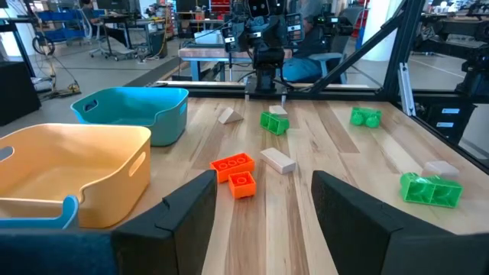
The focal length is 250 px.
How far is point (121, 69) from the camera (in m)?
4.03
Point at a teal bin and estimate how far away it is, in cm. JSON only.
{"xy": [150, 107], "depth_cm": 58.5}
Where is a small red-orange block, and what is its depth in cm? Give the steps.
Position in the image: (241, 180)
Endpoints: (229, 187), (254, 182)
Apparent size = √((254 - 229)² + (187 - 182)²) = 25 px
Actual size ≈ 3.7 cm
Distance from the camera = focal length × actual size / apparent size = 250 × 3.7 / 25 = 37.0 cm
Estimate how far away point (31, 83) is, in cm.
294.6
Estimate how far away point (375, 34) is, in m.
0.63
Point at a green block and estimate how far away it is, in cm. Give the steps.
Position in the image: (437, 191)
Endpoints: (429, 204), (433, 176)
Apparent size = √((433 - 429)² + (204 - 176)²) = 28 px
Actual size ≈ 3.9 cm
Distance from the camera = focal length × actual size / apparent size = 250 × 3.9 / 28 = 34.8 cm
